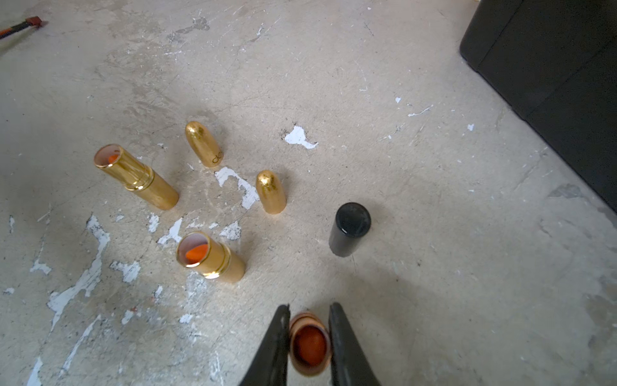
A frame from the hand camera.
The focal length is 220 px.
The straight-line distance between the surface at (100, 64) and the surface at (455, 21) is 445 millimetres.
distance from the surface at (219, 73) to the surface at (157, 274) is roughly 202 millimetres
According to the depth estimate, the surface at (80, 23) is 292 millimetres from the camera.
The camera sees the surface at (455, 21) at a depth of 282 millimetres.
